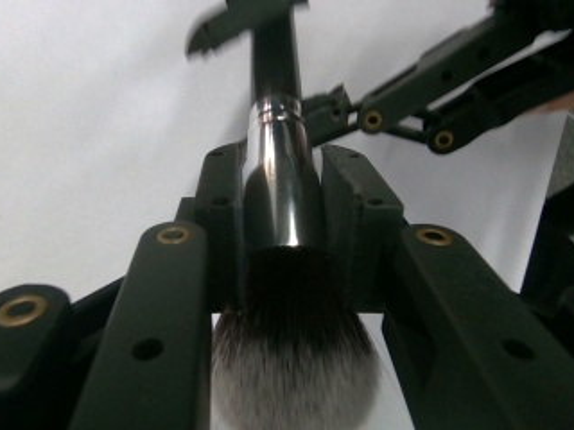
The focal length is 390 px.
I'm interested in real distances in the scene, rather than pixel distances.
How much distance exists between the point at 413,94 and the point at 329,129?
2.8 cm

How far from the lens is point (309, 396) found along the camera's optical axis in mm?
77

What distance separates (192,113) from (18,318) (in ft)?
0.48

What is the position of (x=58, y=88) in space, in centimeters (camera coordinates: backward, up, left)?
(-17.2, 5.9, 10.6)

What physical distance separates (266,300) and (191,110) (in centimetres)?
13.3

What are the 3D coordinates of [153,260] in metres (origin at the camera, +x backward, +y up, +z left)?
(-0.070, -0.008, 0.024)

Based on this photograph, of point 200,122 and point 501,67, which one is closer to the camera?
point 501,67

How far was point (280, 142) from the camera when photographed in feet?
0.33

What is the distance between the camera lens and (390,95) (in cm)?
12.2

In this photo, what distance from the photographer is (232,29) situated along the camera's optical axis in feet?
0.38

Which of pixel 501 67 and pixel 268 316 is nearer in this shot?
pixel 268 316

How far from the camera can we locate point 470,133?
126mm

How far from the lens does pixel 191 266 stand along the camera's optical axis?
0.225 feet

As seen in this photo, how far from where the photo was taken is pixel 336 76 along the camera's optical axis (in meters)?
0.22

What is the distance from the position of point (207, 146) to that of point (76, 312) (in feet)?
0.42

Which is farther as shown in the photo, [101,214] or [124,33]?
[124,33]

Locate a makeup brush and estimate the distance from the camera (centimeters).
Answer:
(278, 192), 9.4 centimeters

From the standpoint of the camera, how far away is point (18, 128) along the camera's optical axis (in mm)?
162
